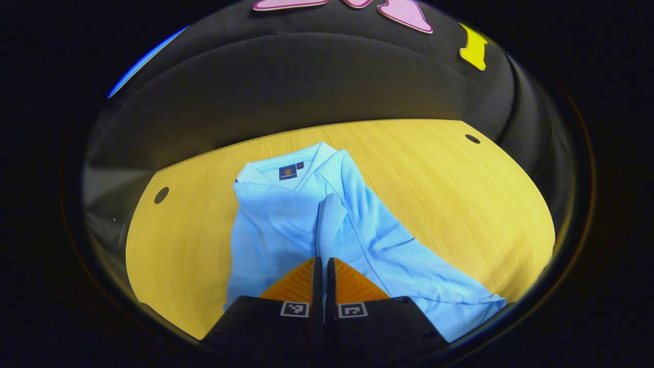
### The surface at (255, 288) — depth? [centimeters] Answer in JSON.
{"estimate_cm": 12.4}

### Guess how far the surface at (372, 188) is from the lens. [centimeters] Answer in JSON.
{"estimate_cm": 21.5}

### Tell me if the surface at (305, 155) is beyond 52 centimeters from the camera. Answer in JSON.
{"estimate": false}

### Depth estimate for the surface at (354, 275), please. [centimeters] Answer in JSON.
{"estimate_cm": 10.8}

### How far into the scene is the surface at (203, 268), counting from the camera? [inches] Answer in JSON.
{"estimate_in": 5.4}

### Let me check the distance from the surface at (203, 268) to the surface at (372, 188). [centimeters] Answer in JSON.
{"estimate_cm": 25.8}

